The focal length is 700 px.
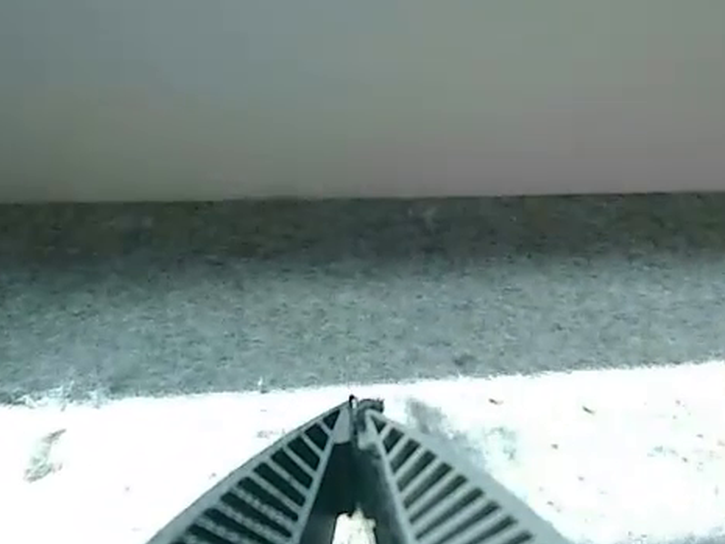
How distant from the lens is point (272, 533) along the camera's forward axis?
0.306 ft

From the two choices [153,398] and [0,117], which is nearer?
[153,398]

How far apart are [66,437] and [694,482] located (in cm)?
25.8

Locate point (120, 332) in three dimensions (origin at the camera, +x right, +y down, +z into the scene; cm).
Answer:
(-11.8, 3.0, 35.0)

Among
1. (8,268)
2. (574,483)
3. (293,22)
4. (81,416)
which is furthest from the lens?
(293,22)

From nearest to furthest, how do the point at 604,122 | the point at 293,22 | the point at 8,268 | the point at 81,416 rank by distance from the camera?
the point at 81,416 → the point at 8,268 → the point at 293,22 → the point at 604,122

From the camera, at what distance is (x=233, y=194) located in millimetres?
472

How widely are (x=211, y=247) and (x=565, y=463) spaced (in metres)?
0.24

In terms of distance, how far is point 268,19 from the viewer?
41.9cm

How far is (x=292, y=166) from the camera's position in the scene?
0.47 meters

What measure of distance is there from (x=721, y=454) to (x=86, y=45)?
15.42 inches

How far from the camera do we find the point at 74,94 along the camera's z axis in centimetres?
42.8

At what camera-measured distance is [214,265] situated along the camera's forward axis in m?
0.40

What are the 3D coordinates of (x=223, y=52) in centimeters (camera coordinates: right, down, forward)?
(-8.1, -12.8, 42.6)

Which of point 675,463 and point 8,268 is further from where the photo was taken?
point 8,268

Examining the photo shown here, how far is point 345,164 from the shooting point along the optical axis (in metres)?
0.47

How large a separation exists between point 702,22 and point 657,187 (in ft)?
0.38

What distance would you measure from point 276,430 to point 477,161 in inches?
10.31

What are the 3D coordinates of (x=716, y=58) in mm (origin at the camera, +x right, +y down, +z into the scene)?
(235, -142, 466)

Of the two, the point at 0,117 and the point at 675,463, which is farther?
the point at 0,117

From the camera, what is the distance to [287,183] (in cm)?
47.4

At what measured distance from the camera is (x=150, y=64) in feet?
1.39

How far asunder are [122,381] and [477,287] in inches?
7.63
